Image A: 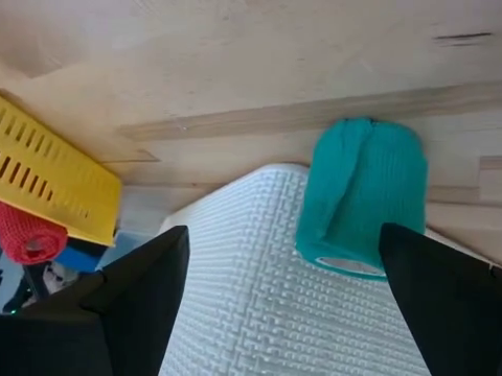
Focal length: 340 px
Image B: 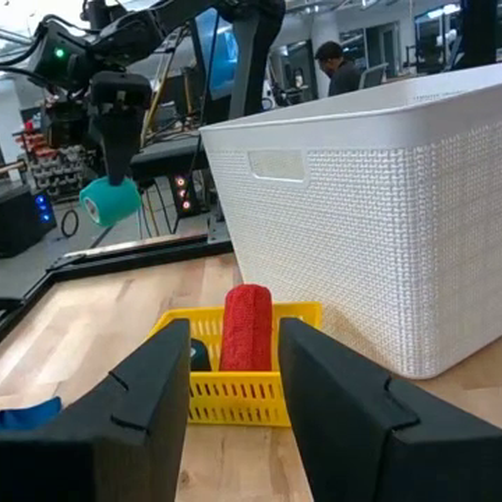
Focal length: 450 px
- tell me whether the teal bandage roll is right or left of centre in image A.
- right
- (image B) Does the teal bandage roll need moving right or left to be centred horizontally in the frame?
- right
